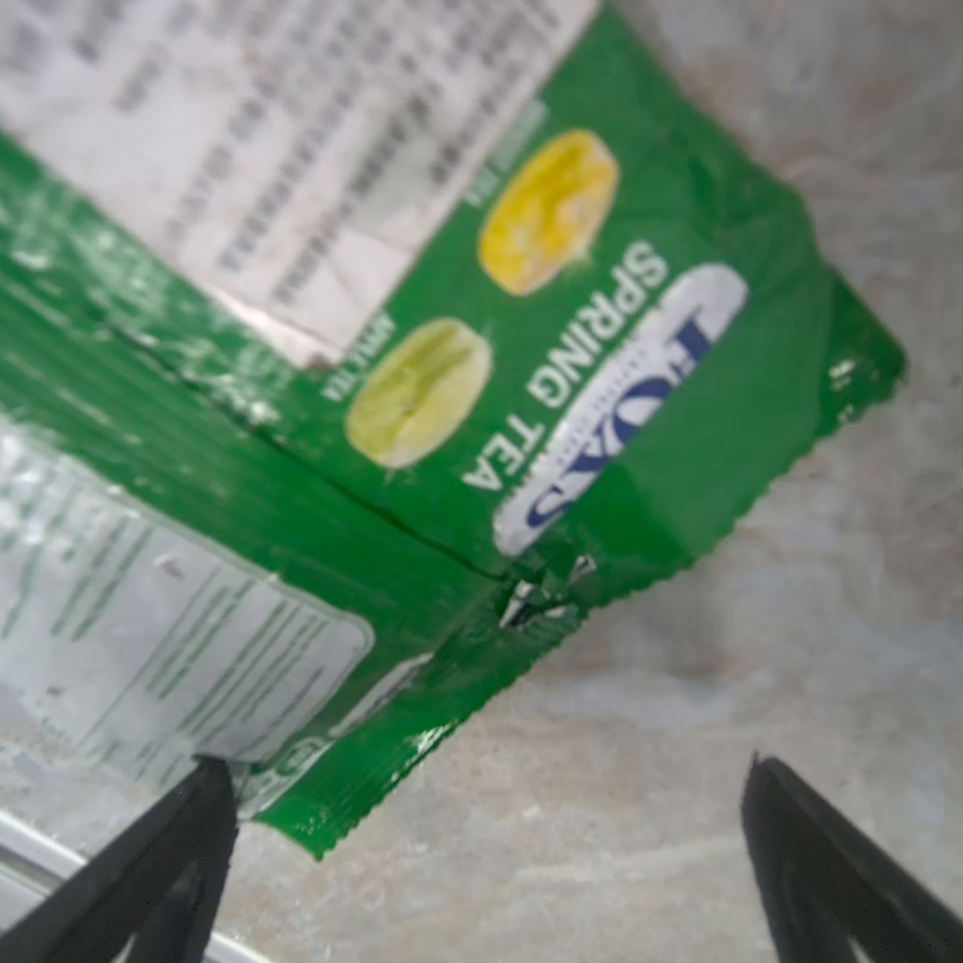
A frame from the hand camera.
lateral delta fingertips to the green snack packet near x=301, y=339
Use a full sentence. To line the gripper up with the green snack packet near x=301, y=339, it needs to move 0.020 metres to the left.
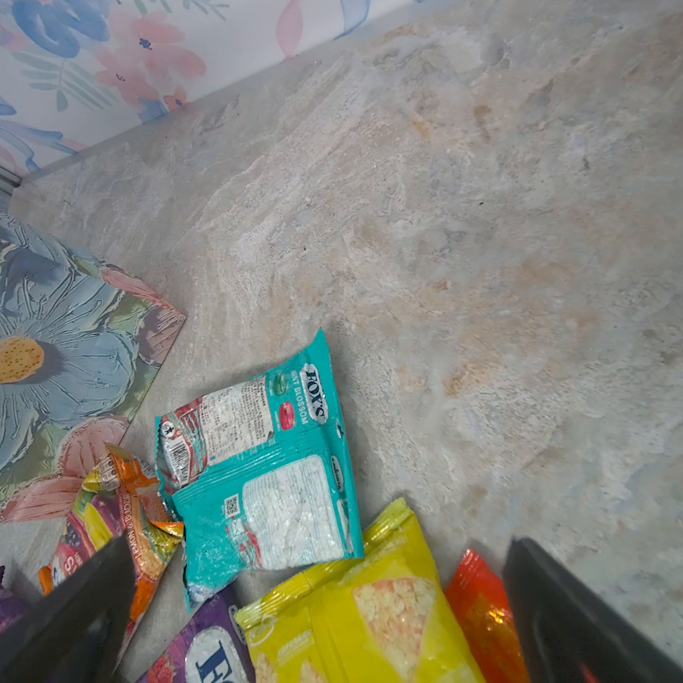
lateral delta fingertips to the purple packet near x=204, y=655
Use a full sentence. To line the gripper up with the purple packet near x=204, y=655, it needs to move 0.073 metres to the left.
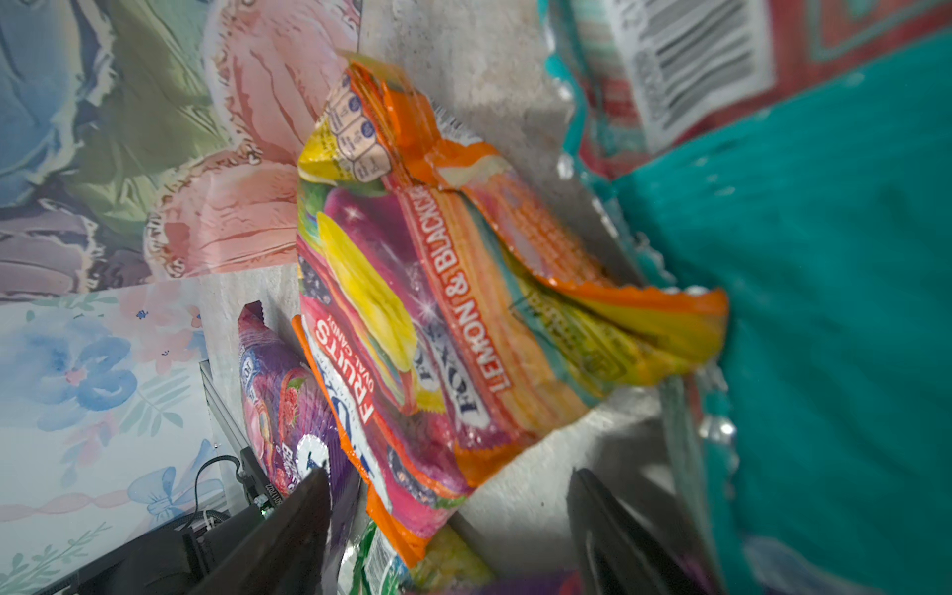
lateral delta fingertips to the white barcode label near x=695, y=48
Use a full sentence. To line the gripper up with the white barcode label near x=695, y=48, it needs to move 0.036 metres to the right.
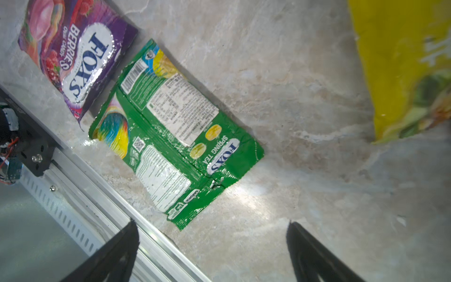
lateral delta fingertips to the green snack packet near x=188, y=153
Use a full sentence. To line the gripper up with the green snack packet near x=188, y=153, it needs to move 0.023 metres to the left.
